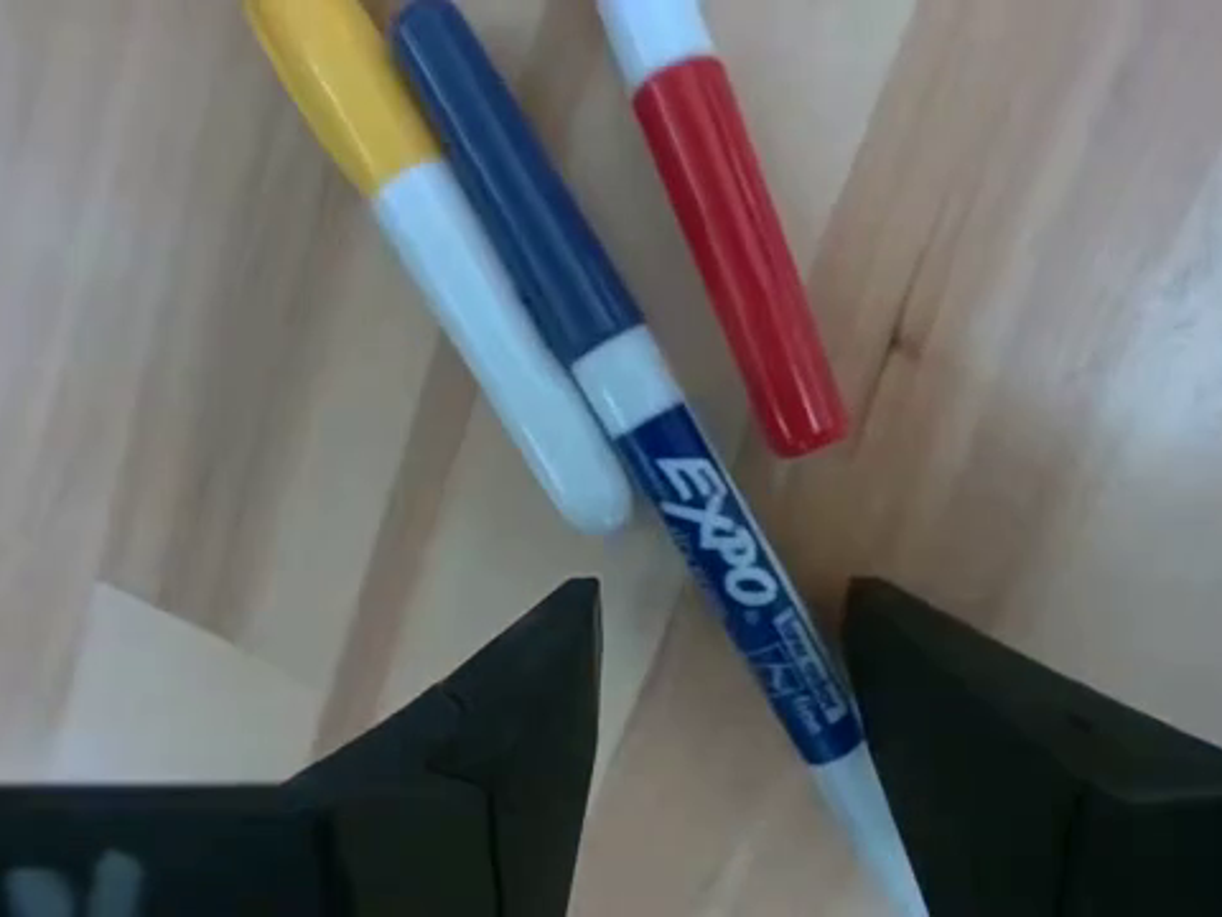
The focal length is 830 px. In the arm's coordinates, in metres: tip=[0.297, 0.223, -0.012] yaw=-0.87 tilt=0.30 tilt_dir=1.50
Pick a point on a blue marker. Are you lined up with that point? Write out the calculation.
Blue marker: at (645, 406)
Going straight down, the gripper lands at: (725, 602)
Offset right in the image ≈ -0.009 m
Offset up in the image ≈ 0.026 m
Image right, in the arm's axes = (cos(yaw), sin(yaw)) = (cos(-0.87), sin(-0.87)) = (0.645, -0.764)
Image up, in the arm's axes = (-sin(yaw), cos(yaw)) = (0.764, 0.645)
Move = offset right * image right + offset up * image up = -0.009 * (0.645, -0.764) + 0.026 * (0.764, 0.645) = (0.014, 0.024) m
New position = tip + move = (0.297, 0.223) + (0.014, 0.024) = (0.311, 0.247) m
Distance to move = sqrt(0.014^2 + 0.024^2) = 0.028 m
Lined up (within 0.02 m)? 0.028 >= 0.02, so no
